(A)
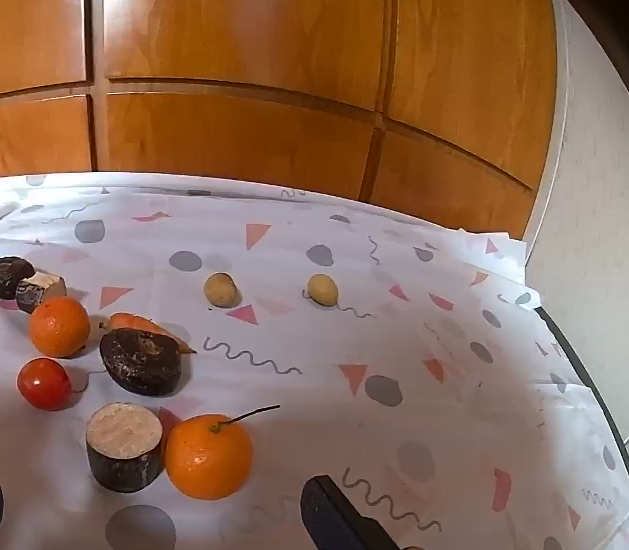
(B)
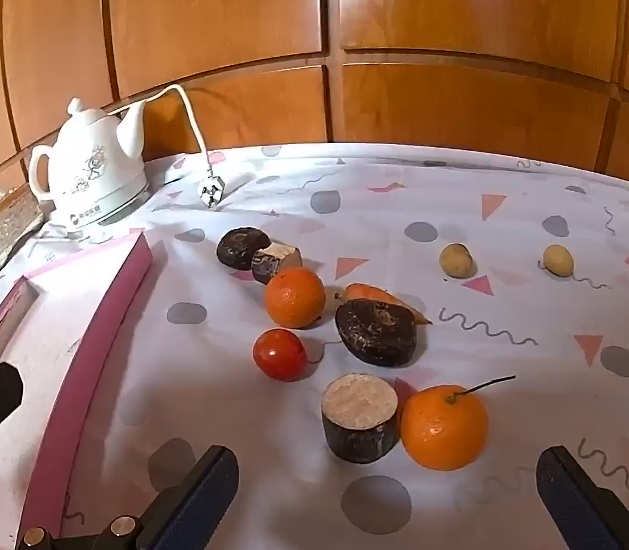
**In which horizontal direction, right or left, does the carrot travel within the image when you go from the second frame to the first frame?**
left

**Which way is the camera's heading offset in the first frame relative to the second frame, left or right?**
right

